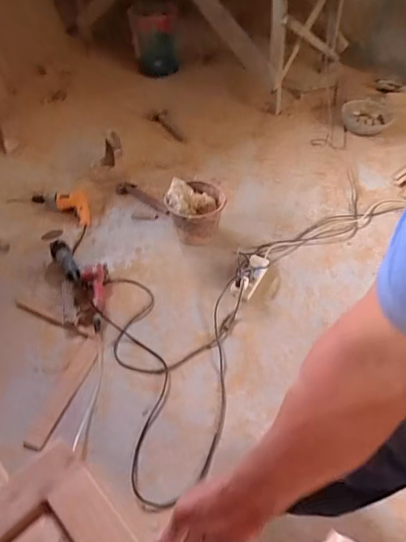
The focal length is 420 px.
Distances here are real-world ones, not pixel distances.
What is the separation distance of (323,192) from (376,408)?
5.228 feet

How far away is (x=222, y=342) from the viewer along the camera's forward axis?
1.379 meters

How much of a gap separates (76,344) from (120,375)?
0.630ft

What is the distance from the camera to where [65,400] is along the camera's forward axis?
4.044 ft

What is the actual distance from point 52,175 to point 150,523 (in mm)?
1616

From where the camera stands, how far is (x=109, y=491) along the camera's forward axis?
1.061m

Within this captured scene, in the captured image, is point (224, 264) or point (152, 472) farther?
point (224, 264)

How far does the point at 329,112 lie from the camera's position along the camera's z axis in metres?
2.008

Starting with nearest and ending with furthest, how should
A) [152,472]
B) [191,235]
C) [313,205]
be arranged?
[152,472]
[191,235]
[313,205]

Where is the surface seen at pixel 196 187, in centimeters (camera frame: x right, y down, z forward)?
(-2.4, -32.2, 159.5)

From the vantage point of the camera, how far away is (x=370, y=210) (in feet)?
5.838

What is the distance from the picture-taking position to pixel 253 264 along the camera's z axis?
1.534 metres

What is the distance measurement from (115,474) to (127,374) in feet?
0.965

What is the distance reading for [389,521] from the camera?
1053 millimetres

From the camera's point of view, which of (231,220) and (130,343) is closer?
(130,343)

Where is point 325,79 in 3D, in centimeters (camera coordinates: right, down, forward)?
(67.2, -104.9, 222.5)

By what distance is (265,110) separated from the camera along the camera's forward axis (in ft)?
7.219

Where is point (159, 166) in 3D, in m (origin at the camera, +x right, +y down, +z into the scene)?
(-0.201, -0.489, 1.933)

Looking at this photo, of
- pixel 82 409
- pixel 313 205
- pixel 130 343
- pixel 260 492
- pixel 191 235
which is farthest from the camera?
pixel 313 205

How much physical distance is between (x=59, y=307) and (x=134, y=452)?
0.565m

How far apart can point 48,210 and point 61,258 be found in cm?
28.1

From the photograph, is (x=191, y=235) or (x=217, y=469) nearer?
(x=217, y=469)

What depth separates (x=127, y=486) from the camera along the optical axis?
1.077 metres
